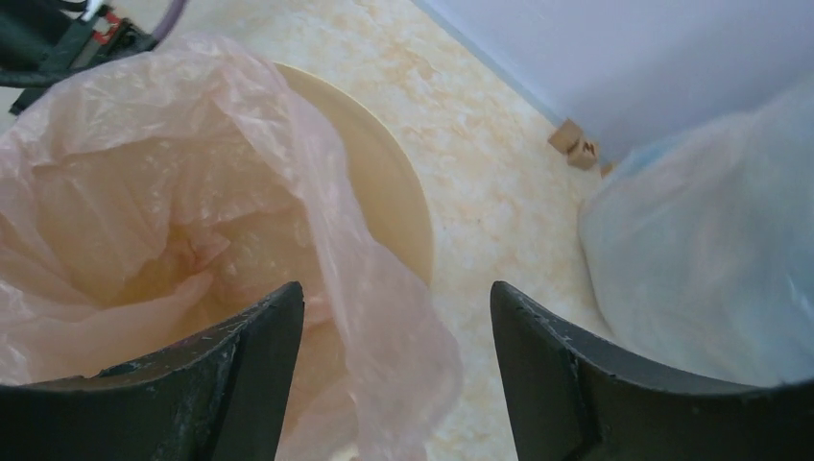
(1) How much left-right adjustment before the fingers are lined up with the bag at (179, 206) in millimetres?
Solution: Left 163 millimetres.
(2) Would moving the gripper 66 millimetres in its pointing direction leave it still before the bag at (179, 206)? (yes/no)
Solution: Yes.
